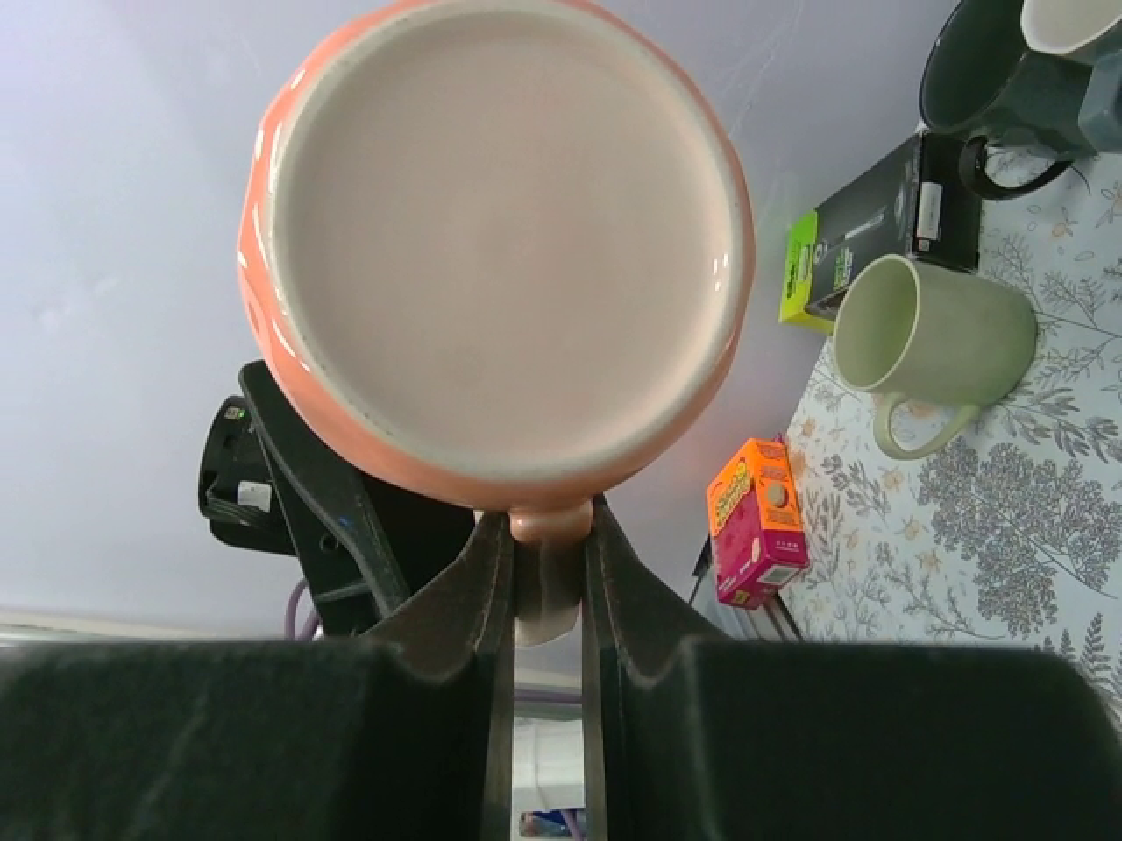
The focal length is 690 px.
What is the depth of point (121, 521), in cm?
73.9
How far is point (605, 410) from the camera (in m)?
0.101
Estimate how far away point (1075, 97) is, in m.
0.364
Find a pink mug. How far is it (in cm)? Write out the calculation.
Pixel: (497, 246)
Edges: (308, 56), (678, 435)
Apparent span = √((678 - 308)² + (435 - 56)²) = 530 px
Actual span ≈ 7.5 cm
Distance = focal length · actual span / apparent span = 690 · 7.5 / 530 = 9.8 cm
